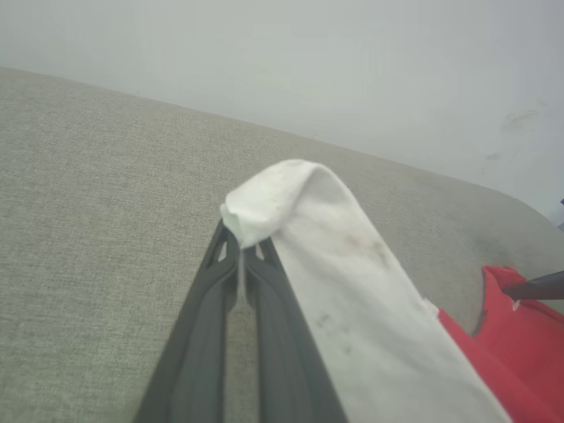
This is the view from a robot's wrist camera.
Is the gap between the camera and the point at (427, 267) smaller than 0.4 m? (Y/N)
Y
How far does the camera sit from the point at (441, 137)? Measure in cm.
69.2
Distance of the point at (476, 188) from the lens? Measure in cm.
49.7
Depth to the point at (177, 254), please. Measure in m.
0.184
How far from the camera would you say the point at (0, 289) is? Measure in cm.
12.7
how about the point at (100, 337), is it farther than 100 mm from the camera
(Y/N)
Y
